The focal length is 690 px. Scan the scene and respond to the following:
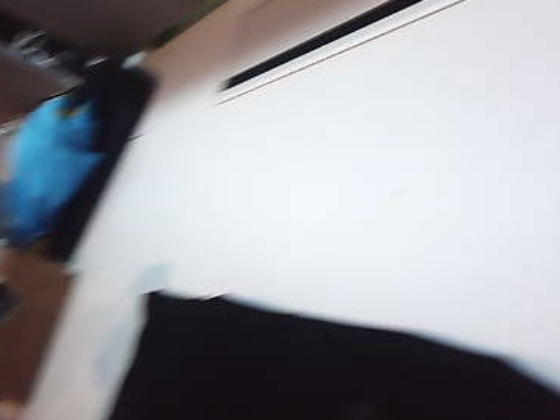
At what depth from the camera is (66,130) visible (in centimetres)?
92.4

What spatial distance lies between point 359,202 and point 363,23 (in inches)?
6.21

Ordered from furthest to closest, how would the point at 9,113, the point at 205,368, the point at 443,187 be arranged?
the point at 9,113
the point at 205,368
the point at 443,187

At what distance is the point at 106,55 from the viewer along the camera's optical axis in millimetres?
1005

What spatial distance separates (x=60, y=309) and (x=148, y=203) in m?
0.223

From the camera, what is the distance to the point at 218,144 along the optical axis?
2.155ft

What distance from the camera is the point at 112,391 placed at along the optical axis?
642 millimetres

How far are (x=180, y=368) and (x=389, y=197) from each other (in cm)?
22.4

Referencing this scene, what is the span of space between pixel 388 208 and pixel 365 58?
0.449 ft

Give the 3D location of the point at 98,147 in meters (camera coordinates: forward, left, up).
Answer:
(0.940, 0.250, 0.086)

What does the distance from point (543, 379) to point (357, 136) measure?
22.0 cm

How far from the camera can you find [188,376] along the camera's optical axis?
51.5cm

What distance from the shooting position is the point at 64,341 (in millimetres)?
817

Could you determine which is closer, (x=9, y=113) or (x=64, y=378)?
(x=64, y=378)

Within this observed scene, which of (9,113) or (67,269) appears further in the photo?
(9,113)

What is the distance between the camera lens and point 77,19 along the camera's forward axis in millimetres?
904

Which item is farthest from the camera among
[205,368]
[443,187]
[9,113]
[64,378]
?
[9,113]

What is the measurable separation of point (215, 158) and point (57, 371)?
0.335 meters

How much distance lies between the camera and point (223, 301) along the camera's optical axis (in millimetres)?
517

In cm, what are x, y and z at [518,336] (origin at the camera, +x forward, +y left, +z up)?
(30.2, -9.9, -5.2)

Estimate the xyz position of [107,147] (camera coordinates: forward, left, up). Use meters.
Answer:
(0.933, 0.236, 0.085)

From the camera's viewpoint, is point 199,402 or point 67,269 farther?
point 67,269

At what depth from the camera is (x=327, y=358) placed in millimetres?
393
